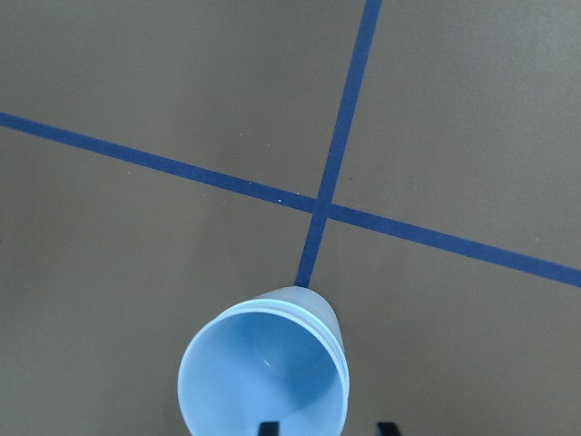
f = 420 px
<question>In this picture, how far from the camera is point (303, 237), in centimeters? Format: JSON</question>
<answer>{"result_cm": 27.8}</answer>
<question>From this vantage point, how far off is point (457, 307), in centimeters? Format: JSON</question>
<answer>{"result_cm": 26.2}</answer>
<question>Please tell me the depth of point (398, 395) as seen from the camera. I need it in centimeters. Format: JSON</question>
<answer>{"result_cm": 27.0}</answer>
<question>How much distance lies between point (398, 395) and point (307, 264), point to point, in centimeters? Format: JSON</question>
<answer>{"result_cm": 10.2}</answer>
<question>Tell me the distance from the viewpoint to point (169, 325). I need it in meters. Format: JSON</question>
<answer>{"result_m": 0.298}</answer>
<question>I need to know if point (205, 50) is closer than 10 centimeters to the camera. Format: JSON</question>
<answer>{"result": false}</answer>
